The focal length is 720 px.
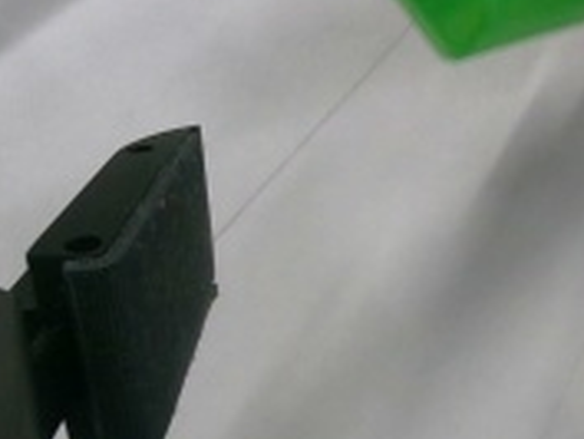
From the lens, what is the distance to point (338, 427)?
15.7 cm

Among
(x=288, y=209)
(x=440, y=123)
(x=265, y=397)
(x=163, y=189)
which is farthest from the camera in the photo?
(x=440, y=123)

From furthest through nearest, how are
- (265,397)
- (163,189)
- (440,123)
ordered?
(440,123), (265,397), (163,189)

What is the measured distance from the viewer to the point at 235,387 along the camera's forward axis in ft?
0.524

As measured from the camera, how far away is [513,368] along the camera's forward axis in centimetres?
17.0

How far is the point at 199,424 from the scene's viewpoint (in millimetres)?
155

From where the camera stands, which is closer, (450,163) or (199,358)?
(199,358)

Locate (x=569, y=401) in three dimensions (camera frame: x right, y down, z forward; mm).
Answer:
(68, 44, 167)

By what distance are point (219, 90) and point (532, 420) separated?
12.0 centimetres

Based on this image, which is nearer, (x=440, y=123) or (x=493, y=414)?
(x=493, y=414)

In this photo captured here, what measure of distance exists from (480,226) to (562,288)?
0.028m

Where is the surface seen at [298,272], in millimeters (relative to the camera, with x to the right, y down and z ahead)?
(2, 13, 177)

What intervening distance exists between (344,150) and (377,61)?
0.036 m

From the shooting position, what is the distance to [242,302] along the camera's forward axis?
17.1cm

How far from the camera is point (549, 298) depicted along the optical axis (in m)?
0.182

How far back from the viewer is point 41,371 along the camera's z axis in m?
0.079

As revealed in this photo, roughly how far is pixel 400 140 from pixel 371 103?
0.048 ft

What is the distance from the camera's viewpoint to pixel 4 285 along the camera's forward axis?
6.55 inches

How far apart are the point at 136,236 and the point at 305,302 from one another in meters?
0.092

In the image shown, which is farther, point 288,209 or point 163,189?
point 288,209

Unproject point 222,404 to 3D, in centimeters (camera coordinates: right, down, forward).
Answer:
(-1.5, 4.1, 15.7)

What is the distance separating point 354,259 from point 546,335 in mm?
53

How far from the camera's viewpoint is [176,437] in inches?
6.01
